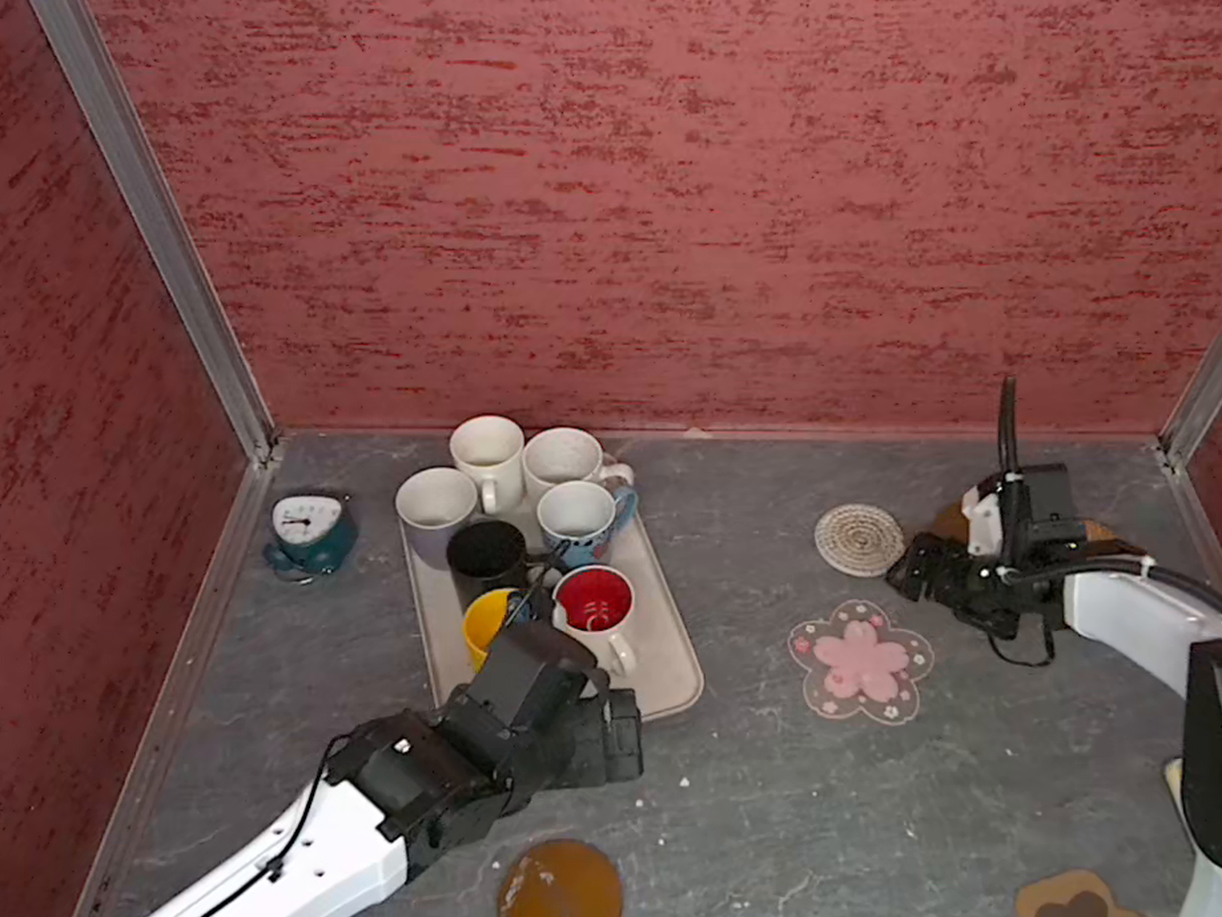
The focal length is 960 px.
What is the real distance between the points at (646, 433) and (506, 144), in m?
0.43
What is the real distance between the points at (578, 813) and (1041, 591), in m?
0.47
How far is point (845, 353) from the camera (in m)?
1.16
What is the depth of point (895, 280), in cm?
107.9
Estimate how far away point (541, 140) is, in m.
0.95
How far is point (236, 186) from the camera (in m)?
1.01
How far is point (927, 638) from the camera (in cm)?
104.4
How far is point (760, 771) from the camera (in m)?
0.95
